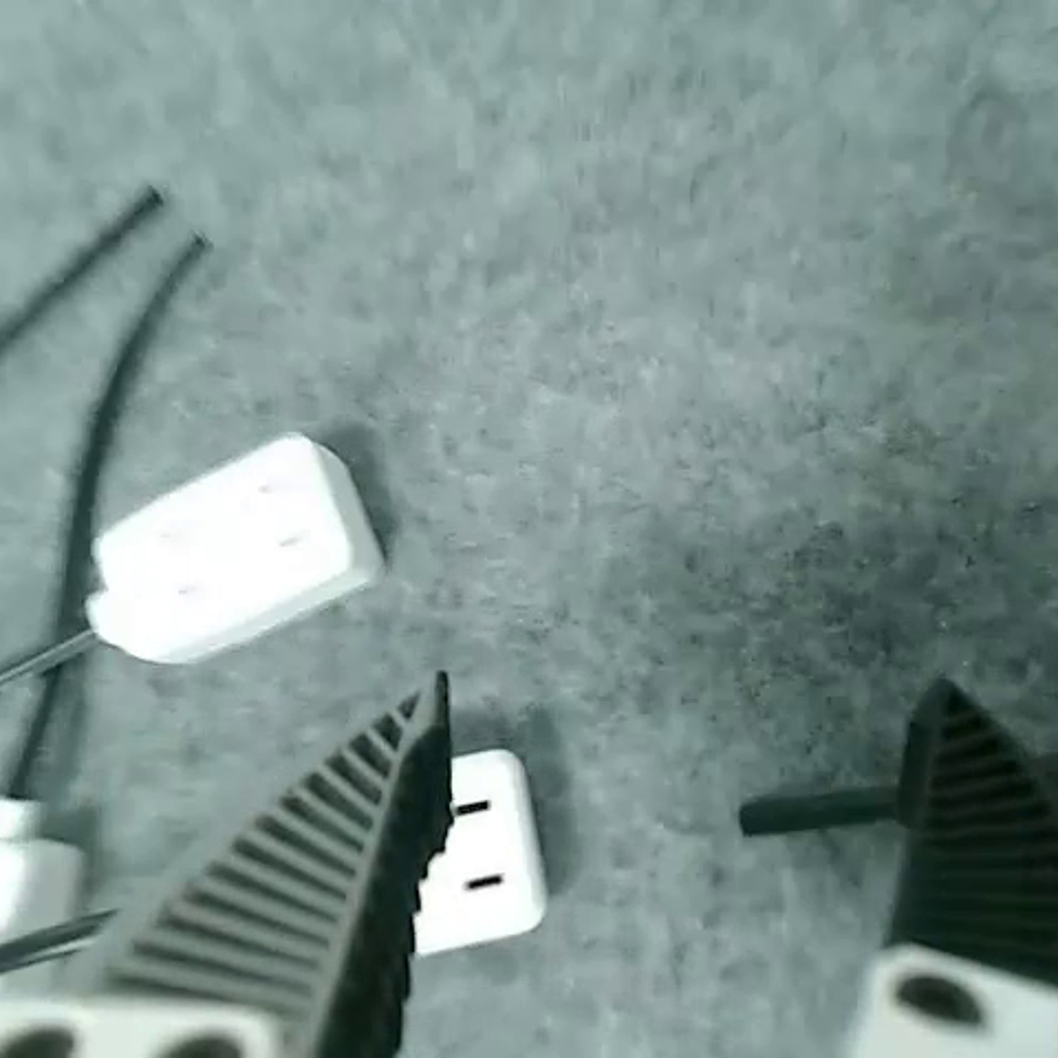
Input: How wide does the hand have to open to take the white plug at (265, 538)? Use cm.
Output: 3.2 cm
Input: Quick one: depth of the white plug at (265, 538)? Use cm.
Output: 18.9 cm
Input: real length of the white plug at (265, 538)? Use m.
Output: 0.059 m
